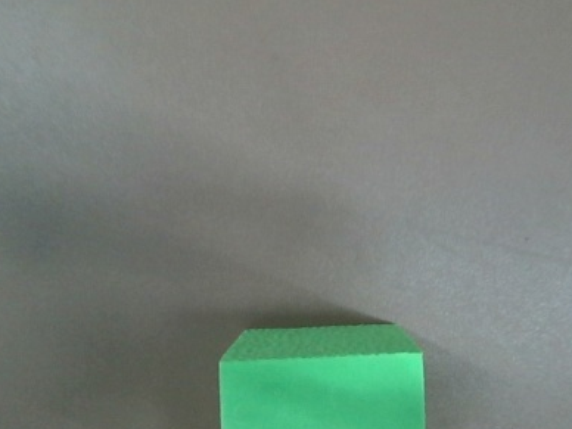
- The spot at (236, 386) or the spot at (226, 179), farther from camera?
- the spot at (226, 179)
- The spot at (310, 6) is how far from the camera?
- around 23 cm
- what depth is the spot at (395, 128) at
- around 23 cm
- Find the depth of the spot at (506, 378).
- around 22 cm
